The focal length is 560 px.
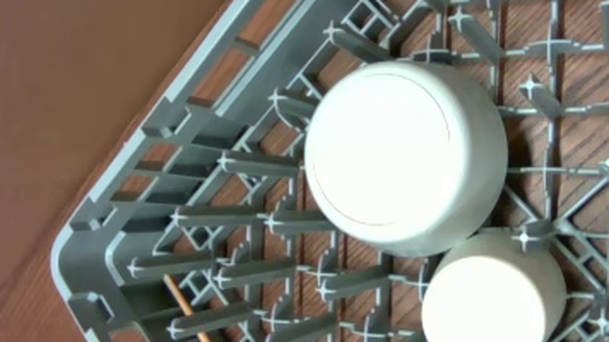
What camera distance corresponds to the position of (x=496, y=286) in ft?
0.796

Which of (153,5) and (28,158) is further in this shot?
(28,158)

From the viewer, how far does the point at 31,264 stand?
600 mm

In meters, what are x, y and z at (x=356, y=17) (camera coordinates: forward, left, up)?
(0.394, -0.038, 0.107)

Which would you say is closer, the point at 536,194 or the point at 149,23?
the point at 536,194

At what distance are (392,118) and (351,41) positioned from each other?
0.086 m

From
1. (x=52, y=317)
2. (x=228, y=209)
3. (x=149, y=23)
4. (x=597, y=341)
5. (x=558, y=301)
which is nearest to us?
(x=558, y=301)

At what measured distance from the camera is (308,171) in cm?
32.1

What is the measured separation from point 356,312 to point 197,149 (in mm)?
169

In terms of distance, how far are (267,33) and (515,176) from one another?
0.190 metres

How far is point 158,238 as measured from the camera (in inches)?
18.97

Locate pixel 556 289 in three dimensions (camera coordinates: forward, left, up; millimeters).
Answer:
(274, -133, -62)

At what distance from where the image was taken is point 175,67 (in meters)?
0.512

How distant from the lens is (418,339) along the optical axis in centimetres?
32.9

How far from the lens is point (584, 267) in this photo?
1.012ft

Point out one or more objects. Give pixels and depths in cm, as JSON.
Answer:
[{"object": "cup", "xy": [495, 305], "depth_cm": 24.3}, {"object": "upturned bowl", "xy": [404, 156], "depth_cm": 28.8}]

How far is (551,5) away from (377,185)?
0.533ft

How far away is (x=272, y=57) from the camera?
38.8cm
